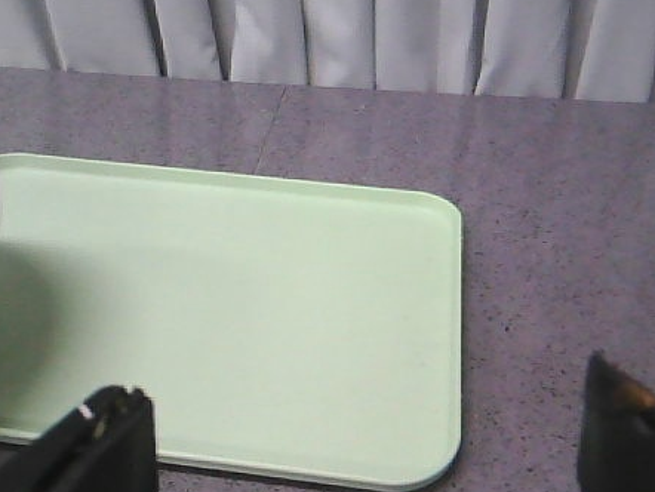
Q: Along the camera's depth axis, how much farther is the surface at <584, 128> than the surface at <372, 470>? Roughly is fine.
A: approx. 32 centimeters
Q: Tell me which of the surface at <17, 237> and the surface at <114, 443> is more distant from the lens.
A: the surface at <17, 237>
Q: The surface at <196, 24> — depth? Roughly is fine.
A: approx. 73 centimeters
Q: Is the camera more than 25 centimeters away from the surface at <454, 206>? (yes/no)
A: yes
Q: Where along the depth axis is the surface at <135, 27>, counting from the camera? Roughly is fine.
A: approx. 74 centimeters
